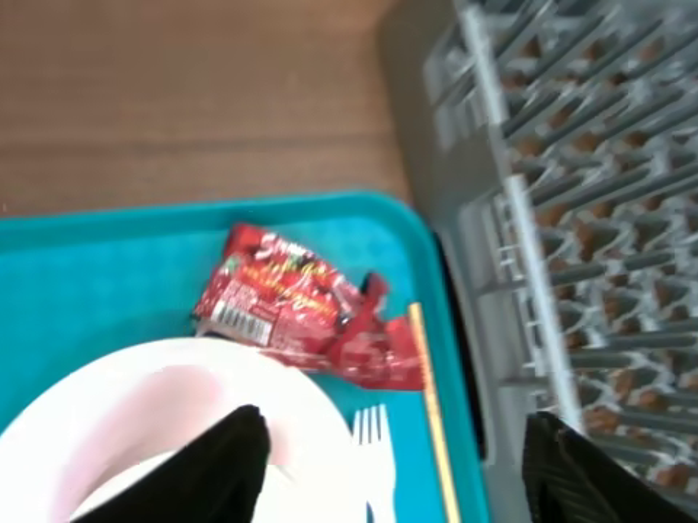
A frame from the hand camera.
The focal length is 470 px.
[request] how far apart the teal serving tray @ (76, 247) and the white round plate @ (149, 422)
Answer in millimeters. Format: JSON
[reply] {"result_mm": 103}
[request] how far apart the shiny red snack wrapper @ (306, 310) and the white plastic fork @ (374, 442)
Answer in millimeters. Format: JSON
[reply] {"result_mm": 90}
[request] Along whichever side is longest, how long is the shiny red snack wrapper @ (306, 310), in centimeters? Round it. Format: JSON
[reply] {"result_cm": 12}
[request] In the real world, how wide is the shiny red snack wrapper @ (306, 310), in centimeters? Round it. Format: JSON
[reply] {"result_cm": 6}
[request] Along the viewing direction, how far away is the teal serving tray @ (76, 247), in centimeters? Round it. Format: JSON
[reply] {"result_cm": 26}
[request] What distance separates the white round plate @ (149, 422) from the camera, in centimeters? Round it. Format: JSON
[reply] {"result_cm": 25}
